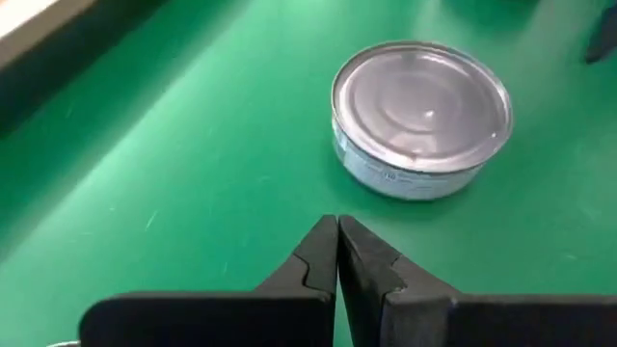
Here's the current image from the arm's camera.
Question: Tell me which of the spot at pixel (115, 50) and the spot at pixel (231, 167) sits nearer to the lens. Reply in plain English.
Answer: The closer one is the spot at pixel (231, 167).

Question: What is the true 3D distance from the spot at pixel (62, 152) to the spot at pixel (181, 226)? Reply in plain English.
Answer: 3.6 inches

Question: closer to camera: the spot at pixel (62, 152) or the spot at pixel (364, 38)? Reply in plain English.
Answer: The spot at pixel (62, 152), I think.

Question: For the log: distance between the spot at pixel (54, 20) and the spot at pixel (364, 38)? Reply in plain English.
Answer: Approximately 7.7 inches.

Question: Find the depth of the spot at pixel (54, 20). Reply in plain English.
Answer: Around 7.3 inches.

